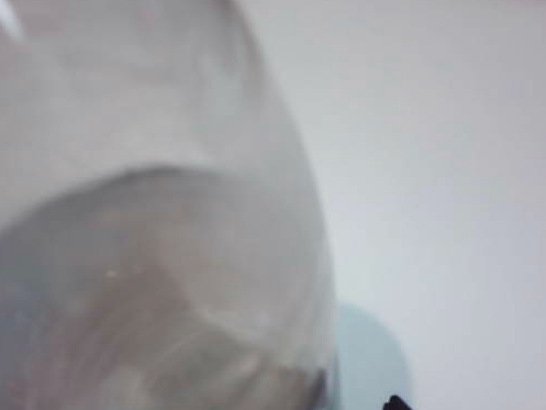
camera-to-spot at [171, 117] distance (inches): 11.9
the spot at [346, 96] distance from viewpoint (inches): 11.2
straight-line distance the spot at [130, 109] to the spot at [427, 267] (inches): 8.0
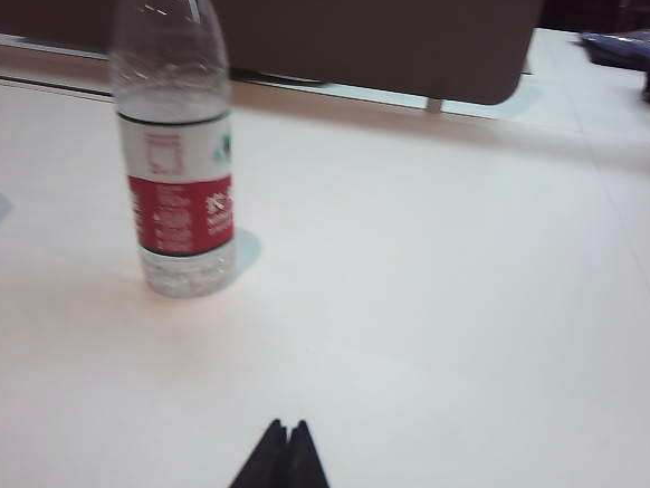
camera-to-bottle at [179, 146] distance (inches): 11.5
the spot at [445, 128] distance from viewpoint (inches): 25.7
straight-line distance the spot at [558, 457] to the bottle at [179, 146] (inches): 10.5
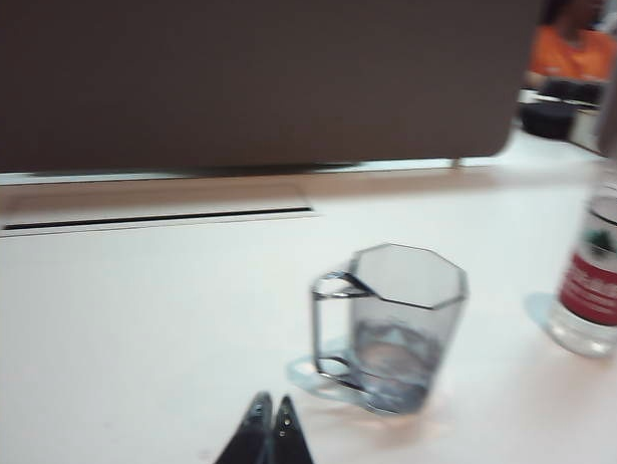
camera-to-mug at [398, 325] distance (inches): 11.4
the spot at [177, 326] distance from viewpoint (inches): 15.9
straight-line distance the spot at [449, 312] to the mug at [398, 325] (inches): 1.3
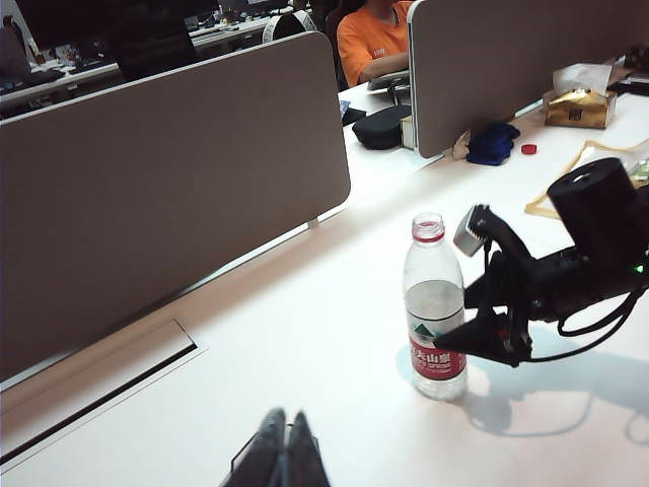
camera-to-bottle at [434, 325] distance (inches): 18.1
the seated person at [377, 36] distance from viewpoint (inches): 78.4
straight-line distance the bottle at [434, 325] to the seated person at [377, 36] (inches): 71.6
